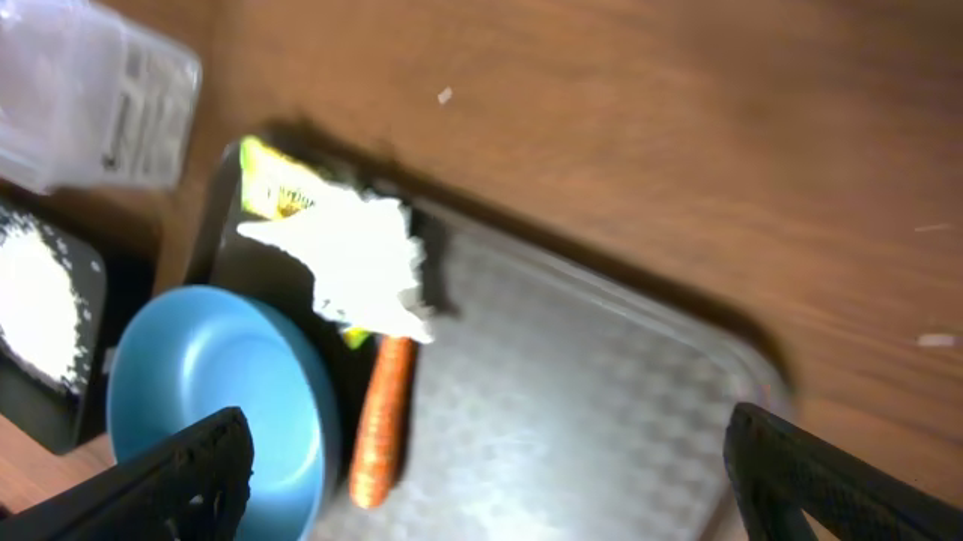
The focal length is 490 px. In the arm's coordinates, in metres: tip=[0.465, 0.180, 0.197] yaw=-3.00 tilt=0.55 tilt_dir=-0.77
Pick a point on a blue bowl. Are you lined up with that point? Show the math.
Blue bowl: at (215, 353)
Spot straight below the gripper: (601, 329)
Gap right in the image ≈ -0.294 m
Gap up in the image ≈ -0.034 m
Image right, in the arm's axes = (cos(yaw), sin(yaw)) = (cos(-3.00), sin(-3.00)) = (-0.990, -0.141)
Image up, in the arm's axes = (-sin(yaw), cos(yaw)) = (0.141, -0.990)
Move = gap right · image right + gap up · image up = -0.294 · (-0.990, -0.141) + (-0.034) · (0.141, -0.990) = (0.286, 0.075) m
Goal = tip + move = (0.465, 0.180) + (0.286, 0.075) = (0.751, 0.255) m
Length of the move = √(0.286² + 0.075²) = 0.296 m
Lined up (within 0.02 m)? 0.296 ≥ 0.02, so no
